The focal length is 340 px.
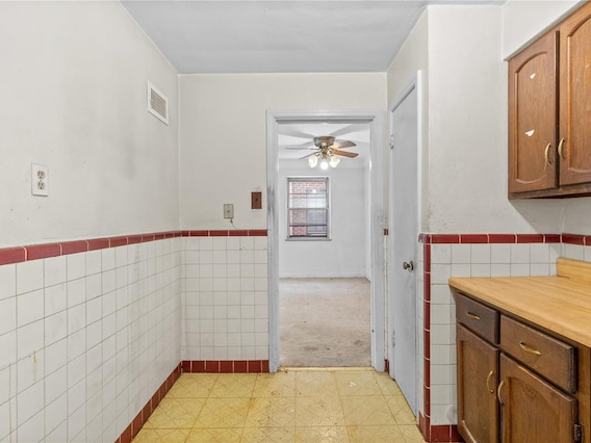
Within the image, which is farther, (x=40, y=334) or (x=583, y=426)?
(x=40, y=334)

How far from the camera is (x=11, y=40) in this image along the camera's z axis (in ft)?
3.46

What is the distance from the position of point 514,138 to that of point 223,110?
1891mm

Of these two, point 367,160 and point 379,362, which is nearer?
point 379,362

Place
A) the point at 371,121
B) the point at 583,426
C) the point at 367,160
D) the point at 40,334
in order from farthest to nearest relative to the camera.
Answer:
the point at 367,160 → the point at 371,121 → the point at 40,334 → the point at 583,426

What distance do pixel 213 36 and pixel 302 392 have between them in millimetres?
2314

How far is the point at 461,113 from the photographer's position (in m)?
1.74

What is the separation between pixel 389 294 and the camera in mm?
2490

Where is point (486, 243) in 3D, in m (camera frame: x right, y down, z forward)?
(0.99, 0.12, 1.75)

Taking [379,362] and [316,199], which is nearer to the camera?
[379,362]

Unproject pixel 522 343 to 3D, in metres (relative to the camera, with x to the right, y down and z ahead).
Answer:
(0.81, 0.44, 1.21)

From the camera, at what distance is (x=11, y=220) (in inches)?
41.5

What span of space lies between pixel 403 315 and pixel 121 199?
180 cm

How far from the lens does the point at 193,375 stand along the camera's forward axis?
2.51m

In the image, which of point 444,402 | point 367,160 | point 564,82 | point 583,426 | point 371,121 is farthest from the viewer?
point 367,160

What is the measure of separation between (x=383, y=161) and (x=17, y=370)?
2.28 m

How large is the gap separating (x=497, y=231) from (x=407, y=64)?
1102mm

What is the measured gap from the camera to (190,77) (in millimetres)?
2546

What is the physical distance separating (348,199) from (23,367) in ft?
18.9

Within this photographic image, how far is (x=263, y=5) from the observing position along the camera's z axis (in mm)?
1733

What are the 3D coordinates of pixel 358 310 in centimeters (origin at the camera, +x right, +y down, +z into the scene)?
(79, 111, 425)

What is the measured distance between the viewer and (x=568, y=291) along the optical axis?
4.66 feet

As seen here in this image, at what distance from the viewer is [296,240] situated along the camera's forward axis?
21.3ft
